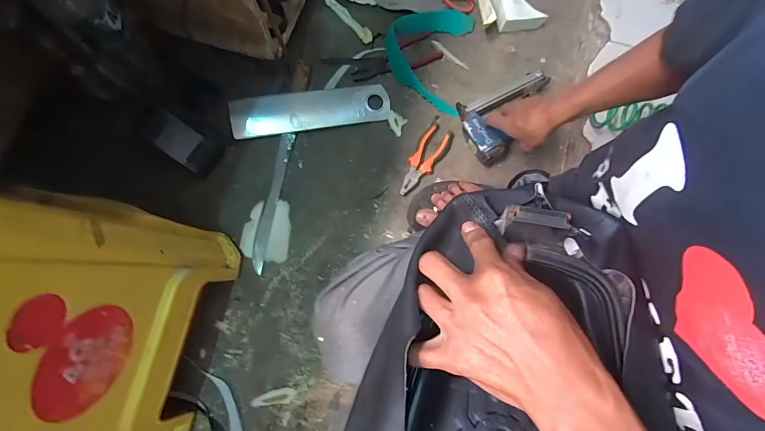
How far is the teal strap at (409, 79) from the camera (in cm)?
78.2
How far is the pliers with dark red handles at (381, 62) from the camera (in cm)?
78.6
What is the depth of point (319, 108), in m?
0.739
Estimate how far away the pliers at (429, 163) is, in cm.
72.8
